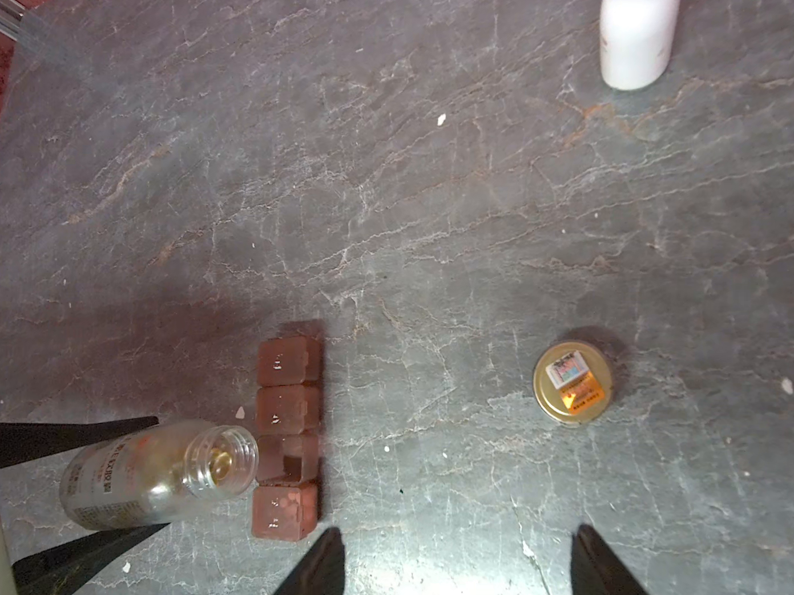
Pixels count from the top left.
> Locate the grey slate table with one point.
column 742, row 267
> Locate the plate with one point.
I can't find the plate in this picture.
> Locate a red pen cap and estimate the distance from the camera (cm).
No red pen cap in view, so I can't say.
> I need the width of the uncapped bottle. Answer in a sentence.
Width-wise, the uncapped bottle comes in at 4.8 centimetres.
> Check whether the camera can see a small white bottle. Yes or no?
yes
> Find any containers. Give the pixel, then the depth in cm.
column 288, row 408, 24.0 centimetres
